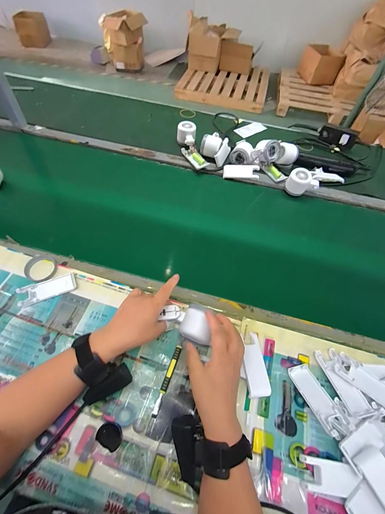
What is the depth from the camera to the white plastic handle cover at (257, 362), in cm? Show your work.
Edges: (250, 333), (266, 397)
Actual span across the line of sight ≈ 11.4 cm
Apparent span = √((266 − 250)² + (397 − 333)²) = 66 px
Focal length ≈ 240 px
Depth = focal length × actual span / apparent span = 240 × 11.4 / 66 = 41.5 cm
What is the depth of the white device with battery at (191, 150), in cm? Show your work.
Edges: (182, 121), (198, 170)
Actual span across the line of sight ≈ 16.4 cm
Apparent span = √((198 − 182)² + (170 − 121)²) = 52 px
Depth = focal length × actual span / apparent span = 240 × 16.4 / 52 = 75.7 cm
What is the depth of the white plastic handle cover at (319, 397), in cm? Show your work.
Edges: (295, 366), (345, 437)
Actual span across the line of sight ≈ 13.8 cm
Apparent span = √((345 − 295)² + (437 − 366)²) = 87 px
Depth = focal length × actual span / apparent span = 240 × 13.8 / 87 = 38.1 cm
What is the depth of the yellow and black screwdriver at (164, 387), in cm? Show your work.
Edges: (180, 344), (151, 421)
Actual span across the line of sight ≈ 13.5 cm
Apparent span = √((180 − 151)² + (421 − 344)²) = 82 px
Depth = focal length × actual span / apparent span = 240 × 13.5 / 82 = 39.5 cm
